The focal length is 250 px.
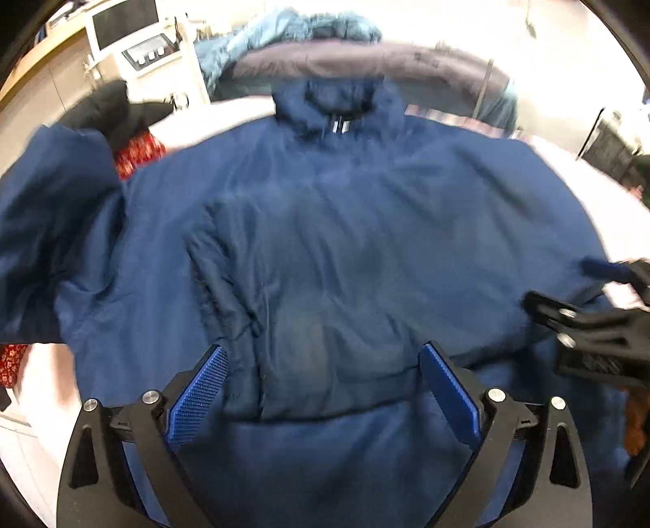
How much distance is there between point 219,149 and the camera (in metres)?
0.247

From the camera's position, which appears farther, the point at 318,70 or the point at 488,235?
the point at 318,70

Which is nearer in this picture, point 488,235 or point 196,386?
point 196,386

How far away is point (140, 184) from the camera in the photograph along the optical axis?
0.209 metres

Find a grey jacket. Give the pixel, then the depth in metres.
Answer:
(365, 61), 0.619 metres

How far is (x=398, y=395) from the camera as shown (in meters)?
0.126

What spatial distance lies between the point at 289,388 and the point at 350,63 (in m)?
0.978

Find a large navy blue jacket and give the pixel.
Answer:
(345, 227)

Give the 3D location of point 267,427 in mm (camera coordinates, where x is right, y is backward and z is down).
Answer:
(-31, -116, 85)

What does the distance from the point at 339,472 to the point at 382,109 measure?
35.3 cm

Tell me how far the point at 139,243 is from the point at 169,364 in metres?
0.116

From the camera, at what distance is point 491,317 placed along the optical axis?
0.132 m

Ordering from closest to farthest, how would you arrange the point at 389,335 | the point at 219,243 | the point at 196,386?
the point at 196,386
the point at 389,335
the point at 219,243

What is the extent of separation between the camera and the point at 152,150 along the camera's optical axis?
11.06 inches

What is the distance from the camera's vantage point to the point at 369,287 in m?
0.154

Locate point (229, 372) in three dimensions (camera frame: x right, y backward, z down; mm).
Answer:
(-54, -127, 56)

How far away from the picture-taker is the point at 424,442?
0.112 metres

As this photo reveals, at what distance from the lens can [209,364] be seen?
0.094 m

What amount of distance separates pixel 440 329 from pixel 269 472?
0.126 meters

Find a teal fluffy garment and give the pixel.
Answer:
(293, 29)
